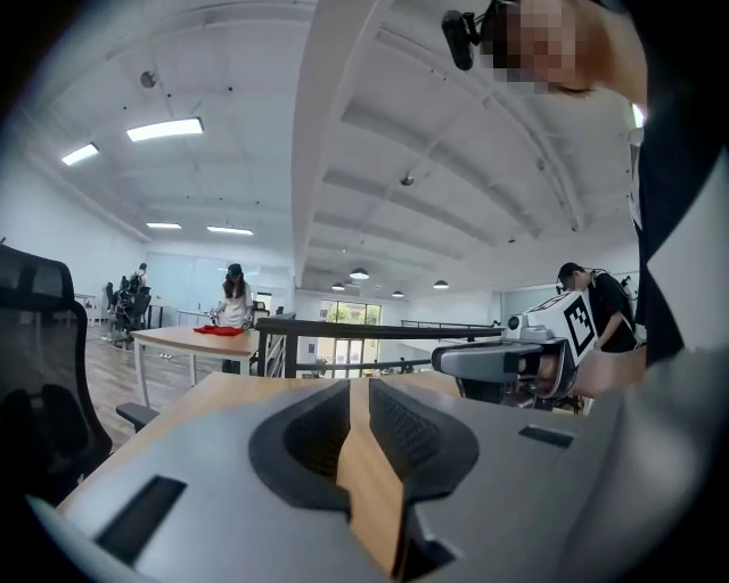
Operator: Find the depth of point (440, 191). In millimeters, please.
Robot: 3259 millimeters
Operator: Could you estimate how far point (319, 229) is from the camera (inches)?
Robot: 195.2 inches
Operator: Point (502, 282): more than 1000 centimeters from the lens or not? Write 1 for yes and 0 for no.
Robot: 0
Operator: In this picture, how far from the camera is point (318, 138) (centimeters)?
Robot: 88.8 centimeters
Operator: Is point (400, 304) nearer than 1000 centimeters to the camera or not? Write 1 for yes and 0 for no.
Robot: 1
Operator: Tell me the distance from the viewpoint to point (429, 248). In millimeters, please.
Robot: 5621 millimeters
